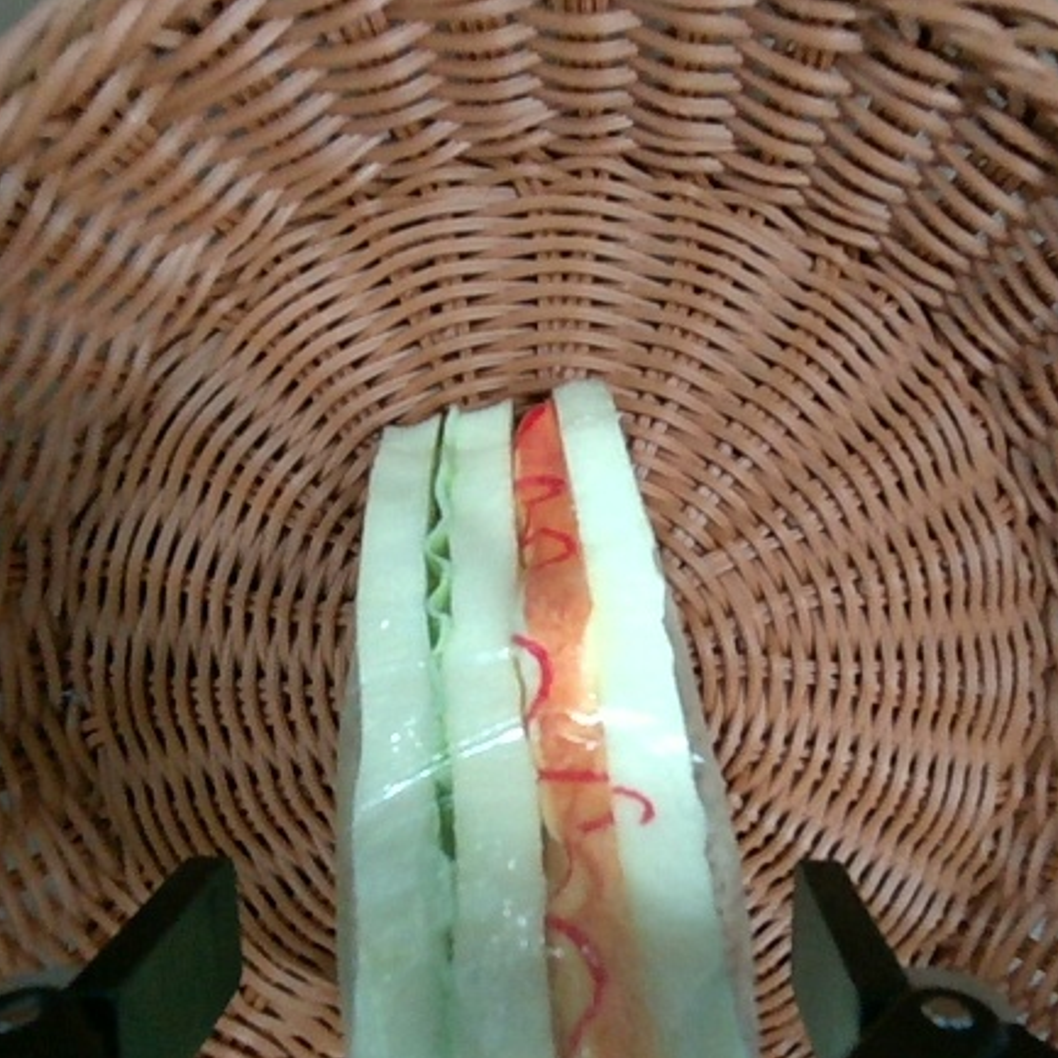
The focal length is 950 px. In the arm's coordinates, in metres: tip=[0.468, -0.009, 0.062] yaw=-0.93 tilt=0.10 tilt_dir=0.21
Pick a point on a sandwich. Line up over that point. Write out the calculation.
Sandwich: at (541, 814)
Spot straight below the gripper: (522, 883)
Error right in the image ≈ 0.004 m
Error up in the image ≈ 0.021 m
Image right, in the arm's axes = (cos(yaw), sin(yaw)) = (cos(-0.93), sin(-0.93)) = (0.598, -0.802)
Image up, in the arm's axes = (-sin(yaw), cos(yaw)) = (0.802, 0.598)
Move = error right × image right + error up × image up = 0.004 × (0.598, -0.802) + 0.021 × (0.802, 0.598) = (0.019, 0.009) m
Goal = tip + move = (0.468, -0.009) + (0.019, 0.009) = (0.487, 0.000) m
Distance to move = √(0.019² + 0.009²) = 0.021 m
Lined up to begin with (within 0.02 m)? 0.021 ≥ 0.02, so no
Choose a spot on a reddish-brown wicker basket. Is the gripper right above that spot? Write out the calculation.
Reddish-brown wicker basket: at (978, 470)
Spot straight below the gripper: (522, 883)
Error right in the image ≈ 0.100 m
Error up in the image ≈ 0.070 m
Image right, in the arm's axes = (cos(yaw), sin(yaw)) = (cos(-0.93), sin(-0.93)) = (0.598, -0.802)
Image up, in the arm's axes = (-sin(yaw), cos(yaw)) = (0.802, 0.598)
Move = error right × image right + error up × image up = 0.100 × (0.598, -0.802) + 0.070 × (0.802, 0.598) = (0.116, -0.038) m
Goal = tip + move = (0.468, -0.009) + (0.116, -0.038) = (0.584, -0.047) m
Distance to move = √(0.116² + (-0.038)²) = 0.122 m
Lined up (within 0.02 m)? 0.122 ≥ 0.02, so no
